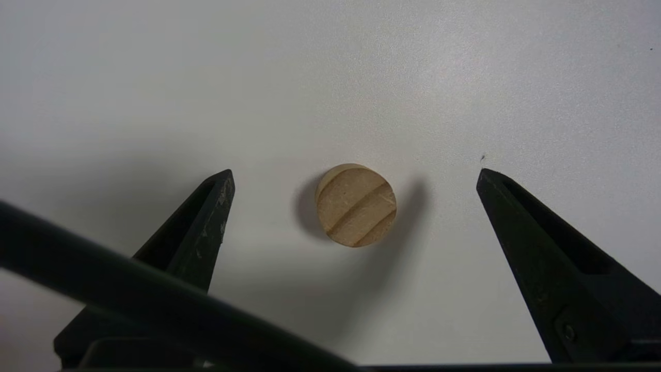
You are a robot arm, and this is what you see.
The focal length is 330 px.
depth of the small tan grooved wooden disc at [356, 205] It's about 13 centimeters away.
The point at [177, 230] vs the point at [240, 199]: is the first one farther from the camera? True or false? false
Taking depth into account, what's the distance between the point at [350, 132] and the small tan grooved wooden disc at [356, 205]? Straight line: 4 centimeters.
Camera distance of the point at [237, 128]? Estimated at 14 centimeters.
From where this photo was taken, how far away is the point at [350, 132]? Roughly 15 centimeters.
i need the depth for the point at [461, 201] Roughly 16 centimeters from the viewpoint.
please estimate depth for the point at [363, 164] 15 centimeters or so.
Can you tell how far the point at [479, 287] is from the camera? Its depth is about 16 centimeters.
